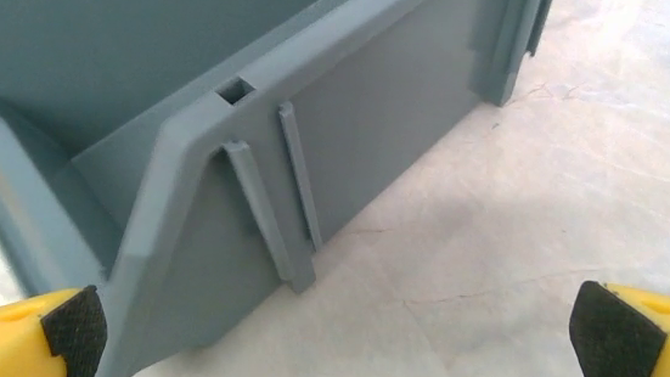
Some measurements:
1. What is the distance that the fingertips are from the grey bin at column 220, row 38?
1) 0.131 m
2) 0.213 m
2)
